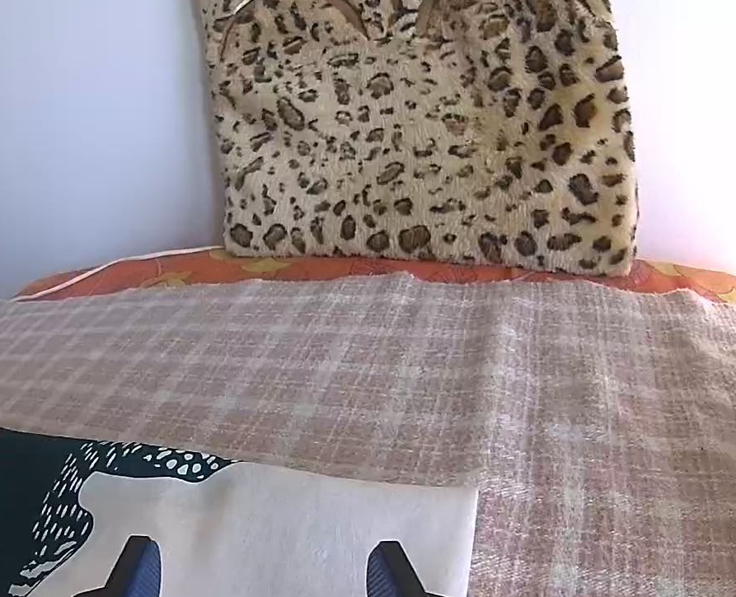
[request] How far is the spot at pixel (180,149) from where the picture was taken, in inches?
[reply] 22.3 in.
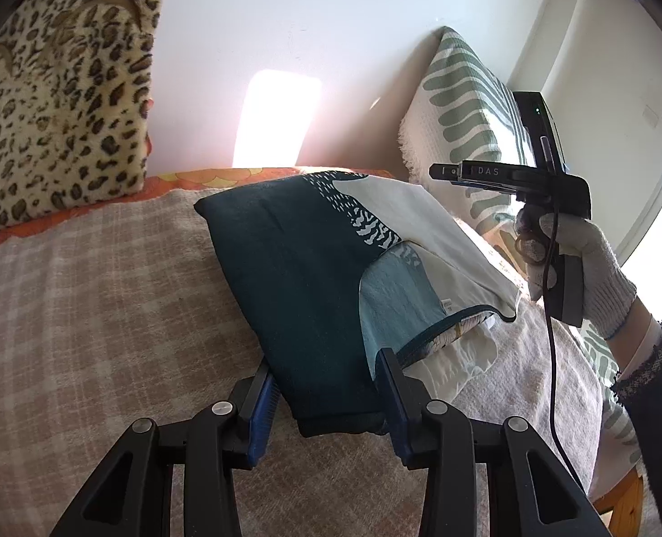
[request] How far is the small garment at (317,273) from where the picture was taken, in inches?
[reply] 6.4 in.
